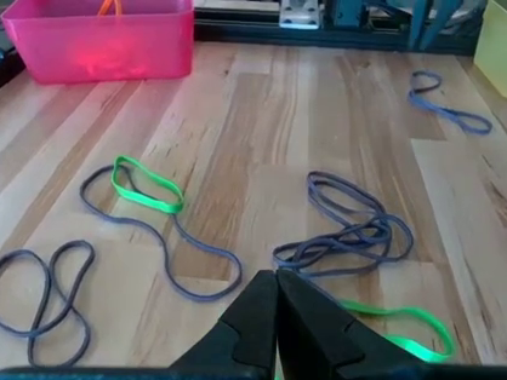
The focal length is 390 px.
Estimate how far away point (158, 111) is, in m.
0.371
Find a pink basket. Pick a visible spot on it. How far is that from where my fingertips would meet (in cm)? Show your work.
Where the fingertips would meet: at (279, 289), depth ≈ 11.0 cm
Pink basket: at (79, 46), depth ≈ 38.4 cm
Forward = object depth - fingertip depth = 38.4 - 11.0 = 27.4 cm
Right of the fingertips ≈ -17.1 cm
Down from the fingertips ≈ -19.1 cm
Distance = √(forward² + right² + down²) = √(27.4² + (-17.1)² + (-19.1)²) = 37.5 cm
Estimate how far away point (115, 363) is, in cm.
19.2
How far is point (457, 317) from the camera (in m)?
0.211
